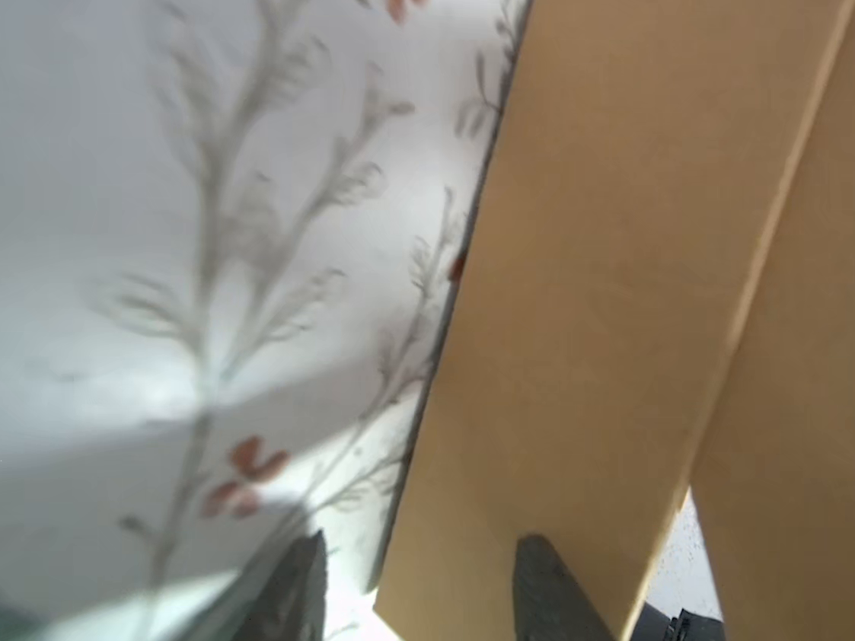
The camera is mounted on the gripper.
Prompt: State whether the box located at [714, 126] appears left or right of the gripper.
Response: right

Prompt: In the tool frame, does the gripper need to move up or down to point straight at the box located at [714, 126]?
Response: up

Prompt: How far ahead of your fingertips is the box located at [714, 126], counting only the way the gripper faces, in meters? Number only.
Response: 0.016

